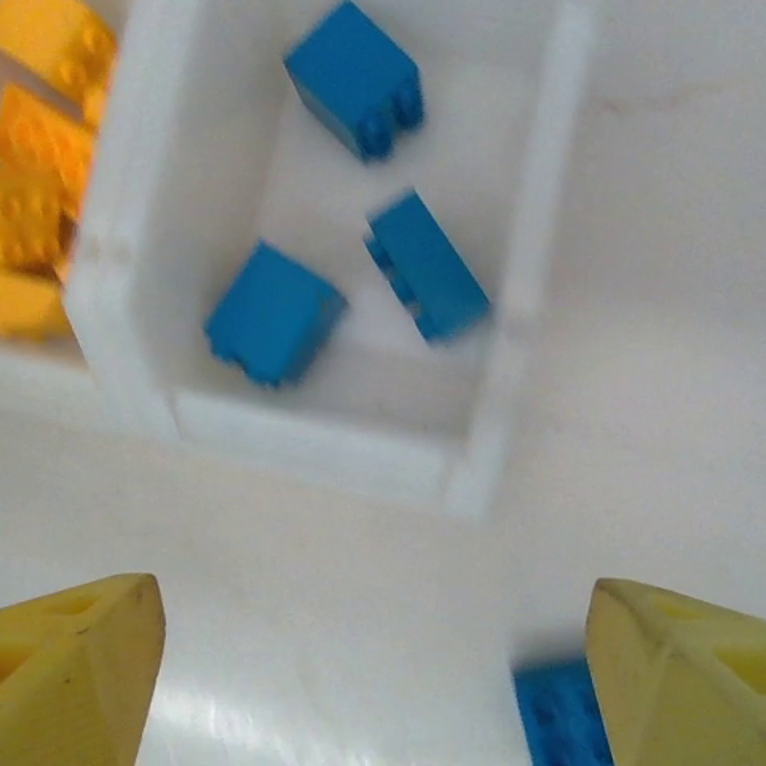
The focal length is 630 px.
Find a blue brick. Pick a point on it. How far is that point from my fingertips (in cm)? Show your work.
Where the fingertips would meet: pixel (377, 607), depth ≈ 9.4 cm
Blue brick: pixel (412, 251), depth ≈ 20.8 cm
Forward = object depth - fingertip depth = 20.8 - 9.4 = 11.4 cm
Right of the fingertips ≈ 1.3 cm
Down from the fingertips ≈ -7.7 cm
Distance = √(forward² + right² + down²) = √(11.4² + 1.3² + (-7.7)²) = 13.8 cm
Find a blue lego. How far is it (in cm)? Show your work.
Location: (359, 83)
Edges: (309, 33), (404, 128)
Size in the image = √((404 - 309)² + (128 - 33)²) = 134 px
True size ≈ 4.6 cm
Depth = focal length · true size / size in the image = 630 · 4.6 / 134 = 21.6 cm
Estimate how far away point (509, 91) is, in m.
0.24
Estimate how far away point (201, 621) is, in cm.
24.6
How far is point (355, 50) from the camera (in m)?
0.21
